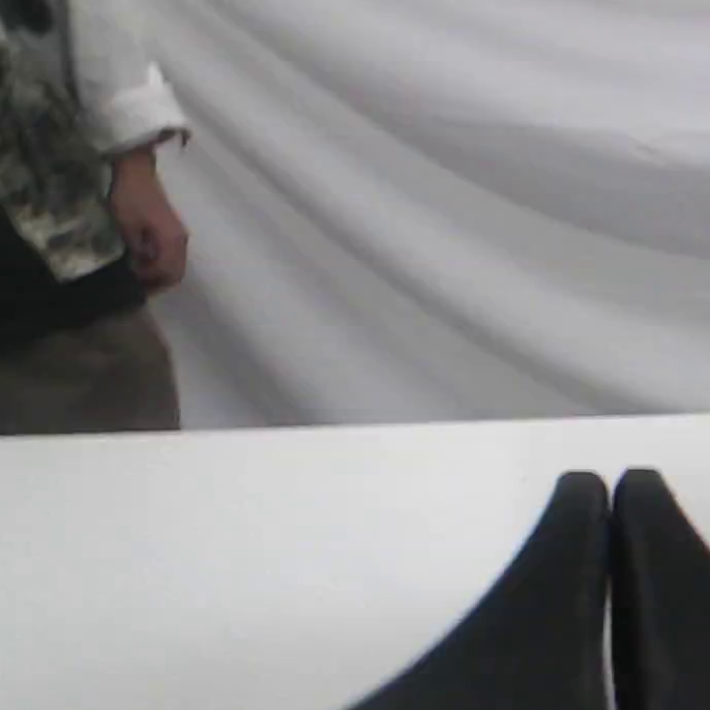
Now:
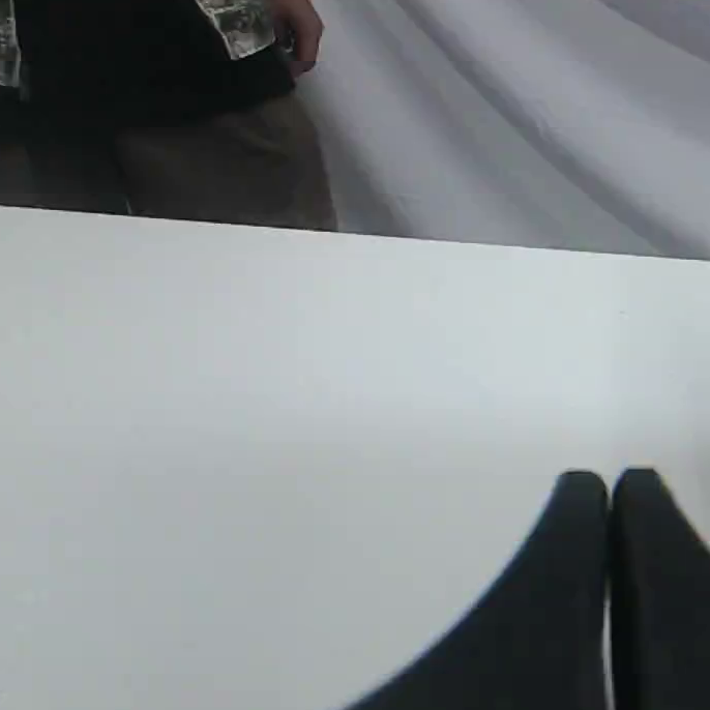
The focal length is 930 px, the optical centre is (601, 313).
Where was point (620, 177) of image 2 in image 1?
[517, 335]
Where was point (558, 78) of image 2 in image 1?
[445, 249]
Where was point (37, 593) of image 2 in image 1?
out of view
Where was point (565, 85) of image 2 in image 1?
[453, 255]
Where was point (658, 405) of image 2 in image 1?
hidden
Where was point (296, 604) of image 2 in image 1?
out of view
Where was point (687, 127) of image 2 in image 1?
[576, 281]
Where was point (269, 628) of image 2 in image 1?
out of view
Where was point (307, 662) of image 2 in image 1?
out of view
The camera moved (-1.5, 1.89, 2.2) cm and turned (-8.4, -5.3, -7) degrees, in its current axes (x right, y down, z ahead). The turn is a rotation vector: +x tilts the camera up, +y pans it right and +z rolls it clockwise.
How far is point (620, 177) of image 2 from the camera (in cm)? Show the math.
Match in image 1: (517, 335)
Lens distortion: small
Corrected for the turn = (517, 335) rotated by (8.4, 5.3, 7) degrees = (609, 193)
Parallax in y = 193 - 177 = 16 px
Pixels from centre = 193 - 313 = -120 px
Depth = (focal length * move down - pixels from centre * move ahead) / parallax = (930 * 1.89 - (-120) * 2.2) / 16 = (1757.7 - (-264)) / 16 = 2021.7 / 16 = 126.4 cm
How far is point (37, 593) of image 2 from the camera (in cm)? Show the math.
Match in image 1: out of view, so can't triangulate
Depth ~ 37.0 cm
